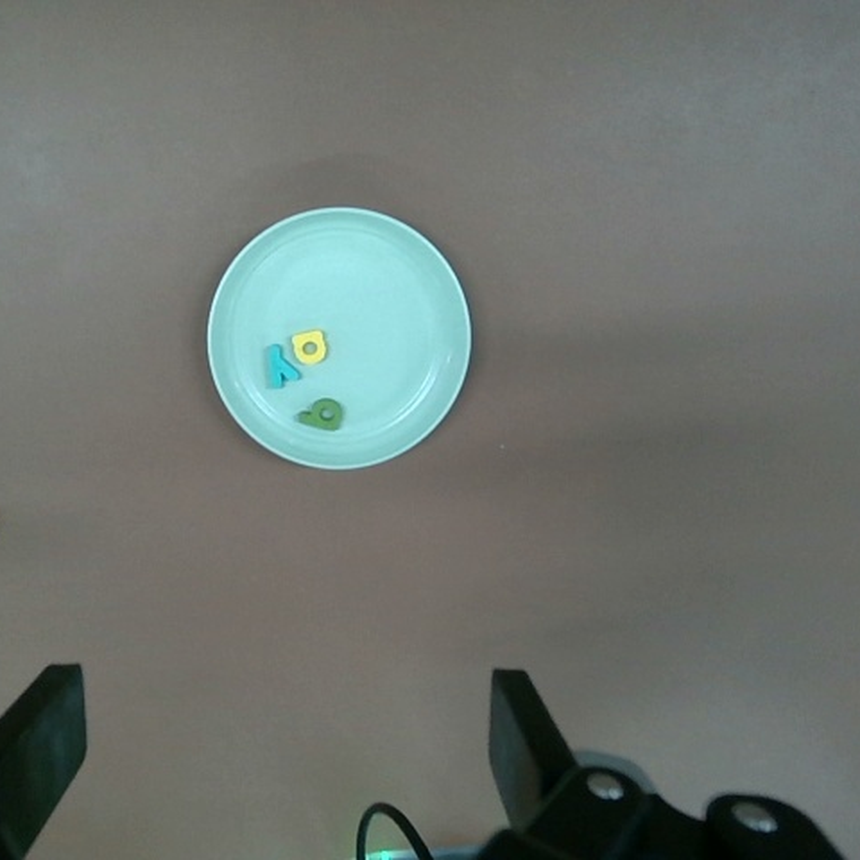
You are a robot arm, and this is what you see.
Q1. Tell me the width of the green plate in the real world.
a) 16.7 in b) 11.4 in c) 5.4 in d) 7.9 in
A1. d

